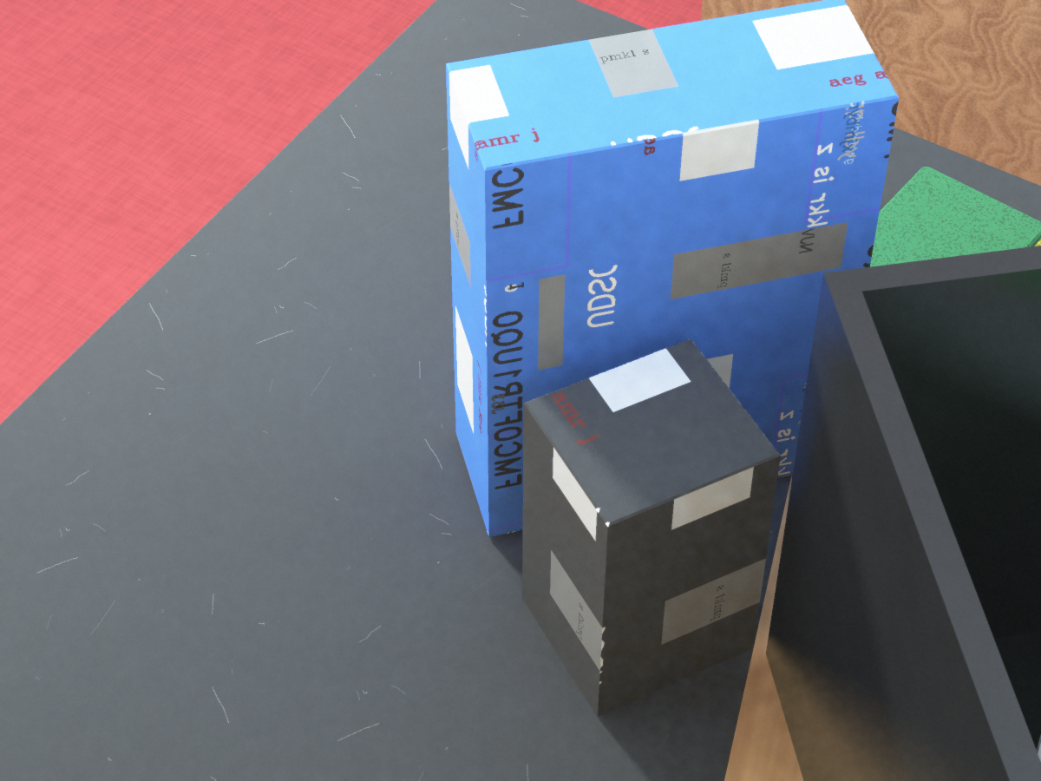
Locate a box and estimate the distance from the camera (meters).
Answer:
(656, 214), 0.823 meters

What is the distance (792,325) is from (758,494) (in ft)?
0.305

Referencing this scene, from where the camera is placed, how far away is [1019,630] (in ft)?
2.972

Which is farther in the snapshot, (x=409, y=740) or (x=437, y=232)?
(x=437, y=232)

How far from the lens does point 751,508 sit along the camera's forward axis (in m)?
0.831

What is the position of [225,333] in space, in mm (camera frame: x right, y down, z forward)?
(-134, -26, 1021)

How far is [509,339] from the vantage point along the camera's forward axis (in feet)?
2.800

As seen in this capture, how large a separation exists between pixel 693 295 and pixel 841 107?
99 millimetres

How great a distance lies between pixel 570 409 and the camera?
82.8cm

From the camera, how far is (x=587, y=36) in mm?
1159

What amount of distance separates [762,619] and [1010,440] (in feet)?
0.500

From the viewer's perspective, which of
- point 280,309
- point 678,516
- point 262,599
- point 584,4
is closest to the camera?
point 678,516

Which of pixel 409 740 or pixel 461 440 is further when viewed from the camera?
pixel 461 440

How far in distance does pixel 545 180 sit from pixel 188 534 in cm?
25.0

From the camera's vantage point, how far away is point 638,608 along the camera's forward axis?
842 millimetres

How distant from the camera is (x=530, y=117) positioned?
2.630 ft

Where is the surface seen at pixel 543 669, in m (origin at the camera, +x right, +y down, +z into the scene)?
(0.009, 0.112, 0.901)

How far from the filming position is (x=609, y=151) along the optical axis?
31.22 inches
